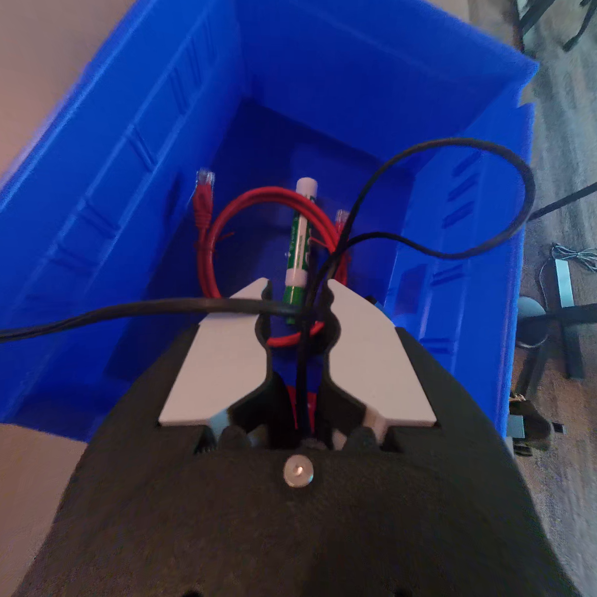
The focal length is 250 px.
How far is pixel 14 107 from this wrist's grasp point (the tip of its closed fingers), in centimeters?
26.2

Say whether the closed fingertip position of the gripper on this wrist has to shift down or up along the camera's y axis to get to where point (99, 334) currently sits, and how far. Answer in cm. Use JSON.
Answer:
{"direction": "down", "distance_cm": 3.0}

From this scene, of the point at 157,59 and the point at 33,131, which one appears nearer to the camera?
the point at 157,59

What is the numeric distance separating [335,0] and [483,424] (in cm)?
24.3

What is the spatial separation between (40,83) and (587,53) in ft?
9.615

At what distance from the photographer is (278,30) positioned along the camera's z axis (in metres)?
0.181

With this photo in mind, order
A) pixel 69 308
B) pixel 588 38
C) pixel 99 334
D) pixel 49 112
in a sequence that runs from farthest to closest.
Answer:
pixel 588 38 > pixel 49 112 > pixel 99 334 > pixel 69 308

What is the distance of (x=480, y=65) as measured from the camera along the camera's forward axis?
168 mm

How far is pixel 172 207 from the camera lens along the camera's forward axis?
0.599 feet

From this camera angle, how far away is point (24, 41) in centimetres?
20.4

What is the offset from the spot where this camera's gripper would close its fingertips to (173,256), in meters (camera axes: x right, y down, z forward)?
(-0.096, -0.024, 0.047)

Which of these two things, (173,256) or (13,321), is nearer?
(13,321)

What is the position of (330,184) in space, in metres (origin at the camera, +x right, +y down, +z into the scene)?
(0.030, -0.106, 0.234)

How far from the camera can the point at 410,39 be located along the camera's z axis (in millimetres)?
166

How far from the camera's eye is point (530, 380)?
105.9 cm

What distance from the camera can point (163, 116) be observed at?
0.474 ft

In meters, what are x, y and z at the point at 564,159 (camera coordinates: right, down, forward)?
(1.486, -0.778, 1.401)

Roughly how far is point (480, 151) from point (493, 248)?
3.39 inches

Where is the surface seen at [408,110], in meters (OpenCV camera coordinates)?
(0.090, -0.154, 0.205)

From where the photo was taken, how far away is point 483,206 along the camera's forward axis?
0.156 metres

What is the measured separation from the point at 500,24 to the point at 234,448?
258.3cm

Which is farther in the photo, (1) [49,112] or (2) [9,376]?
(1) [49,112]

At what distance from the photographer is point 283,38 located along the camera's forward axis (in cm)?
18.5

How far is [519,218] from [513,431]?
0.642 ft

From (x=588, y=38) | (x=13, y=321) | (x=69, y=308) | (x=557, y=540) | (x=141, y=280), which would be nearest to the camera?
(x=13, y=321)

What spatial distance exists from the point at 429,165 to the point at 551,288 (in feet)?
4.811

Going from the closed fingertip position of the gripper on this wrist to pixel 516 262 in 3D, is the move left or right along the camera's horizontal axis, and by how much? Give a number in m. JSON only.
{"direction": "right", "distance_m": 0.109}
